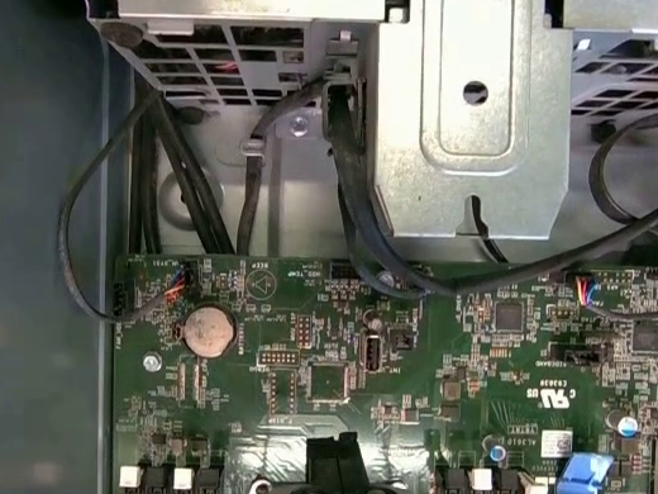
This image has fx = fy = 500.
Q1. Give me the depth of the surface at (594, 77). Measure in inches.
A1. About 6.6 in.

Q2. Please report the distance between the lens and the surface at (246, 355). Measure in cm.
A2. About 20.4 cm.

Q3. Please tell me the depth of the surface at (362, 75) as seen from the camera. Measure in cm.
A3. About 14.1 cm.

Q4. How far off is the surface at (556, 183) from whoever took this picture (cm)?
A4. About 12.6 cm.

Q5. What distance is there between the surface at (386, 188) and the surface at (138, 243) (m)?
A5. About 0.130 m.

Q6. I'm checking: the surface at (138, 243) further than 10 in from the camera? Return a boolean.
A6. False

